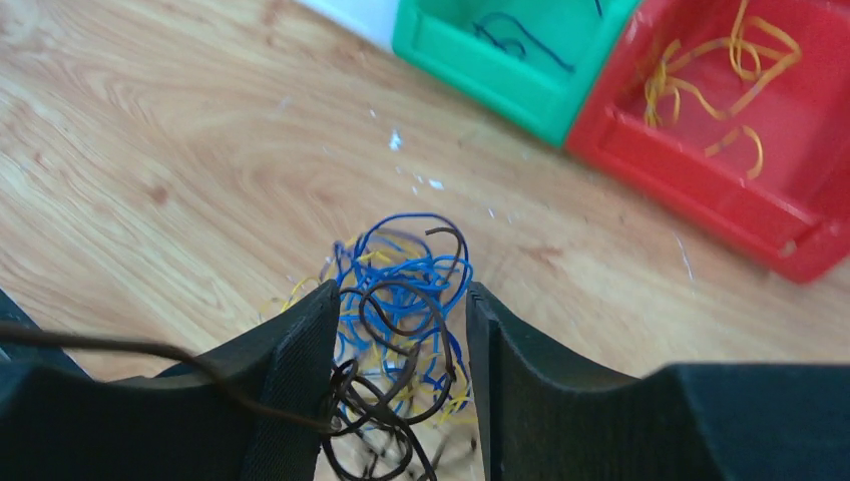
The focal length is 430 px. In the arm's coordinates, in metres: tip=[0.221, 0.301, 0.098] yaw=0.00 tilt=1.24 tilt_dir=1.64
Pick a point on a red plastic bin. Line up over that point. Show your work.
Red plastic bin: pixel (777, 212)
Going straight down, the gripper lands at: (441, 330)
Error right in the picture ~ 0.147 m
Error up in the picture ~ 0.038 m
Picture right, in the arm's axes = (cos(yaw), sin(yaw)) = (cos(0.00), sin(0.00)) = (1.000, 0.000)
Picture up, in the arm's axes = (-sin(yaw), cos(yaw)) = (0.000, 1.000)
Move = error right * picture right + error up * picture up = 0.147 * (1.000, 0.000) + 0.038 * (0.000, 1.000) = (0.147, 0.038) m
Target = tip + move = (0.221, 0.301) + (0.147, 0.038) = (0.368, 0.339) m
Length of the move = sqrt(0.147**2 + 0.038**2) = 0.152 m
Lined up to begin with (within 0.02 m)? 0.152 >= 0.02, so no
